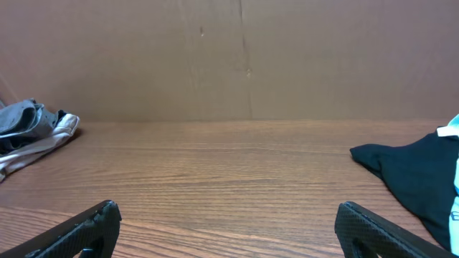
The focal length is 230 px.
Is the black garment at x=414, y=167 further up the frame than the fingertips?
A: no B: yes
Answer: B
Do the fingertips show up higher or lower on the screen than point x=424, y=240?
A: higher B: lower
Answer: A
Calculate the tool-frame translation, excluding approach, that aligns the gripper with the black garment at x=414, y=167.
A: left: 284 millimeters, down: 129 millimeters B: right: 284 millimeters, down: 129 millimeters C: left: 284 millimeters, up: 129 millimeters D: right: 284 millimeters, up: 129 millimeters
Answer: B
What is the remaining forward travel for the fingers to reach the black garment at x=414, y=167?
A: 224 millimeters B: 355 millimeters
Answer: A
